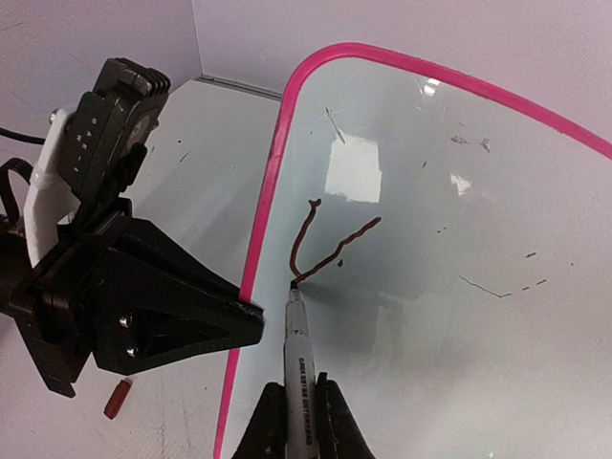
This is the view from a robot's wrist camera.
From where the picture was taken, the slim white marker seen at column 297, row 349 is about 107 millimetres away.
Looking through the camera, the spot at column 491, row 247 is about 117 millimetres away.
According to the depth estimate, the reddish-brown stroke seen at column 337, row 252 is 138 millimetres from the camera.
